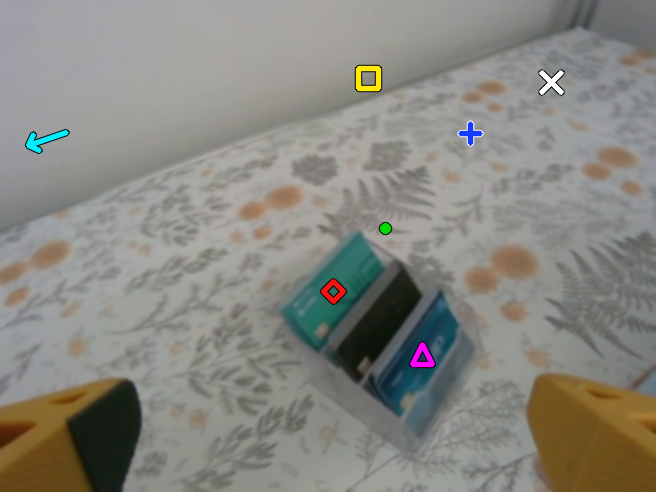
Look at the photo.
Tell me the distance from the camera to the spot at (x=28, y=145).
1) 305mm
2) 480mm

2

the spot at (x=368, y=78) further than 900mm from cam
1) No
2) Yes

1

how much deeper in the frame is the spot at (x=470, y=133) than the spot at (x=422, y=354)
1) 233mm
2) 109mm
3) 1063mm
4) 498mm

1

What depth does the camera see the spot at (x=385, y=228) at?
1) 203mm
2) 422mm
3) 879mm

2

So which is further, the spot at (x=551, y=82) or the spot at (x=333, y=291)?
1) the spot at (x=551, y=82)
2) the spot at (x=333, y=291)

1

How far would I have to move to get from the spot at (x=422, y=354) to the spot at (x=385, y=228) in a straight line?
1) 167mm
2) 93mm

1

